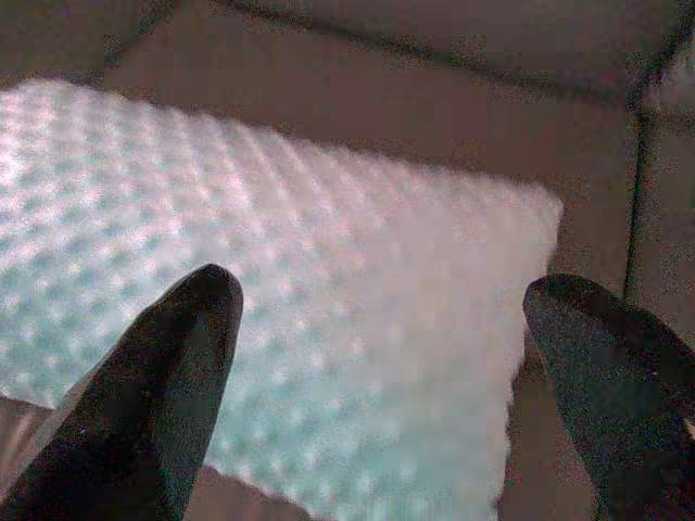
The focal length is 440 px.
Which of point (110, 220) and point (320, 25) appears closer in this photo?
point (110, 220)

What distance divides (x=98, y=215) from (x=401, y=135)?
27.2cm

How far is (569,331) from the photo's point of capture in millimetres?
86

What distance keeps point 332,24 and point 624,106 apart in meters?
0.296

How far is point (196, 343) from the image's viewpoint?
73 millimetres

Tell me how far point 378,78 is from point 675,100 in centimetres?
27.0

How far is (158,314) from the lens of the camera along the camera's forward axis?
0.076 m

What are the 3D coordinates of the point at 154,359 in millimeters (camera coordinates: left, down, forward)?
(28, 15, 65)

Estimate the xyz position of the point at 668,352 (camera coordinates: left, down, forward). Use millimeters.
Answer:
(-51, 15, 69)

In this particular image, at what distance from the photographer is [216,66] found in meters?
0.435

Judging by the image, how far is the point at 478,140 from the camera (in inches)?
14.88

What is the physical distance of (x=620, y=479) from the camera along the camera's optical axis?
0.236ft

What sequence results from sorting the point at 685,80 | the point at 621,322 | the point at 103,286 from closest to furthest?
the point at 621,322 → the point at 103,286 → the point at 685,80

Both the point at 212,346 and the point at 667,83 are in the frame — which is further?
the point at 667,83

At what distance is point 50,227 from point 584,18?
42.5 centimetres

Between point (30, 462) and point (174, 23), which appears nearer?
point (30, 462)

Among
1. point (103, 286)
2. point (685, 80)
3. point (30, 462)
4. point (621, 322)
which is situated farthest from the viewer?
point (685, 80)

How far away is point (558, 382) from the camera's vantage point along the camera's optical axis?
92 mm

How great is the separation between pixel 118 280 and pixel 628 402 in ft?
0.518

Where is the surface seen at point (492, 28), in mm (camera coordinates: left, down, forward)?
(-134, -208, 399)

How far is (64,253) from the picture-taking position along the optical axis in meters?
0.165

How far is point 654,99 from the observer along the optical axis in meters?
0.401

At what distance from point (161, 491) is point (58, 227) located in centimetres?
14.3
